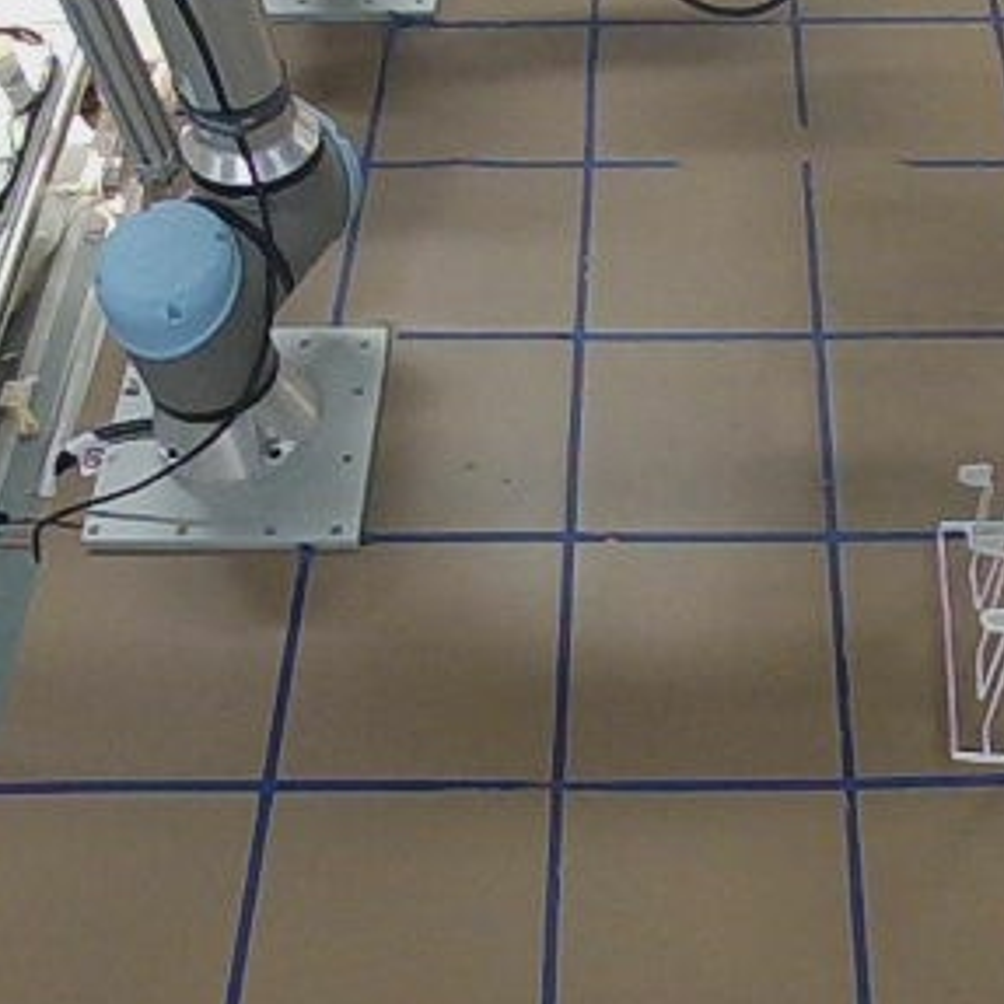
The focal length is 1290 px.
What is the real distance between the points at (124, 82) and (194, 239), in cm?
38.5
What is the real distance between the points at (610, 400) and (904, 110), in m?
0.519
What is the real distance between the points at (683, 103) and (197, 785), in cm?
91.0
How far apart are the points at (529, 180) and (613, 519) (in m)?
0.451
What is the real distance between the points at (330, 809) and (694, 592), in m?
0.360
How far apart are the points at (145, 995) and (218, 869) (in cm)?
10.5
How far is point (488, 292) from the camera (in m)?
1.335
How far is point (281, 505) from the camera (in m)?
1.185
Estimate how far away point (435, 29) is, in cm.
152.6
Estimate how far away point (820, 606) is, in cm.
114.6
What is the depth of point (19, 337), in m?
2.258
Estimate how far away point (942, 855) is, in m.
1.030
